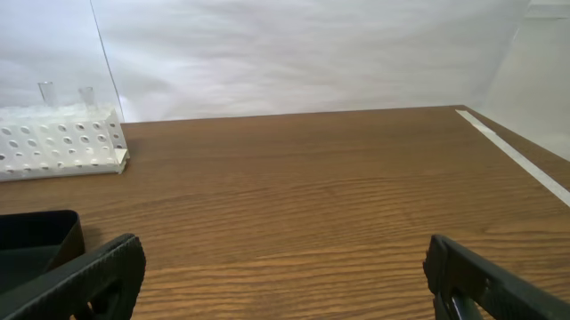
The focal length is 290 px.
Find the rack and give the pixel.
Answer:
[57, 146]

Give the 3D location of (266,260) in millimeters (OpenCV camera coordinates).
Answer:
(-20, 103, 308)

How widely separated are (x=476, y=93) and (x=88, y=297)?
2.746 feet

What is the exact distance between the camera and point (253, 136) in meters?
0.55

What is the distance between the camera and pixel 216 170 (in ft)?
1.48

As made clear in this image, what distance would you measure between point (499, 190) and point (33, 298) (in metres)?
0.51

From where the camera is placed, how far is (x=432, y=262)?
90 mm

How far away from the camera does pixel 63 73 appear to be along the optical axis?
525mm

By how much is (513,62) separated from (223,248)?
73.5 centimetres

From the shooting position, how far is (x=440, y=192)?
414mm

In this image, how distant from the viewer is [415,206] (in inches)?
15.20

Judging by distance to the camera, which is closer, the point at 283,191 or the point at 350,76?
the point at 283,191

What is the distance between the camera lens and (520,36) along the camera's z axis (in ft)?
2.05

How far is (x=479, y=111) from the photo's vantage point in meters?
0.72

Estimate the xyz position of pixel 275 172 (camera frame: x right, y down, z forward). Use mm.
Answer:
(-15, 15, 447)

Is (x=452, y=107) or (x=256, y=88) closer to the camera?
(x=256, y=88)

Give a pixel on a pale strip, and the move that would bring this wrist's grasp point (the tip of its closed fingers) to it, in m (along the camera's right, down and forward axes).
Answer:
(516,156), offset (0.404, -0.041, 0.407)

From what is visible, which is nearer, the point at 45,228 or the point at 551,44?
the point at 45,228

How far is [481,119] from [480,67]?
12.9 centimetres
